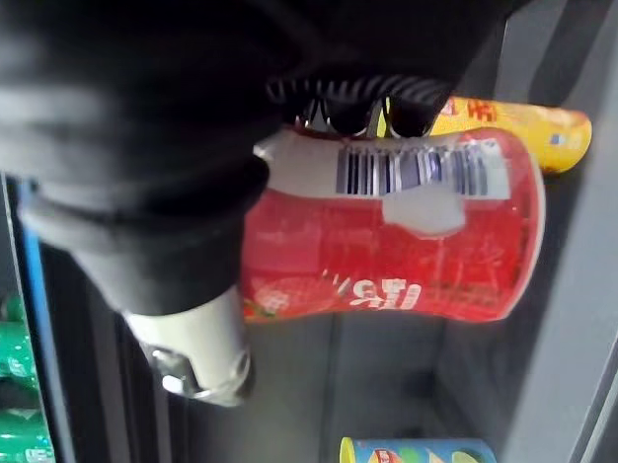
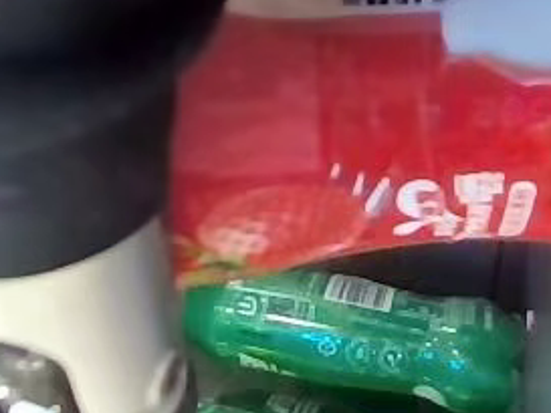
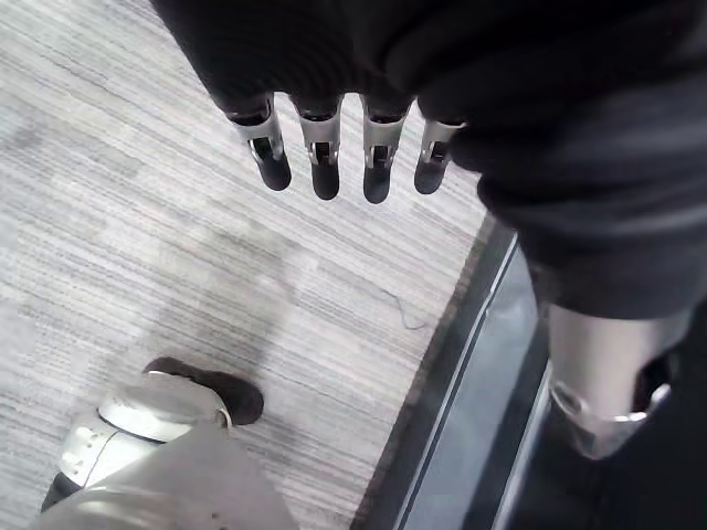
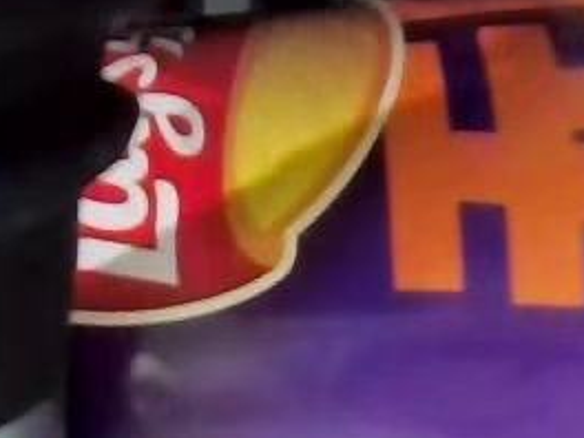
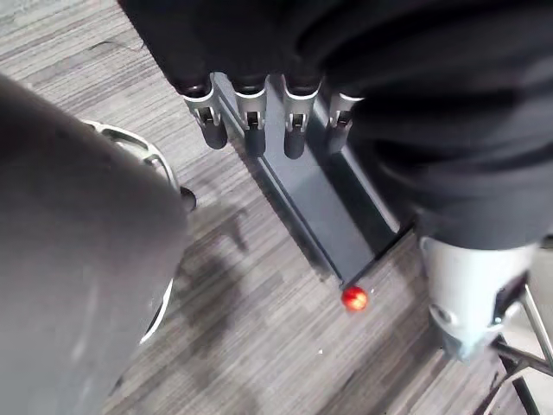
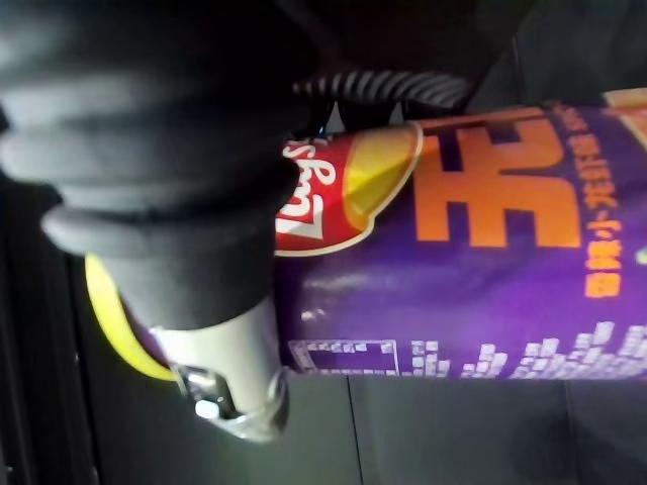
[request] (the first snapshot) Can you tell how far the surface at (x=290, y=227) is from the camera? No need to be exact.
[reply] Approximately 3 in
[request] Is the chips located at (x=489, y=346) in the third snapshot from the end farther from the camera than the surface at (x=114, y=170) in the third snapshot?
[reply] No
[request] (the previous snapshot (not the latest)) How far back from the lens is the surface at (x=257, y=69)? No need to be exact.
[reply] Approximately 3 in
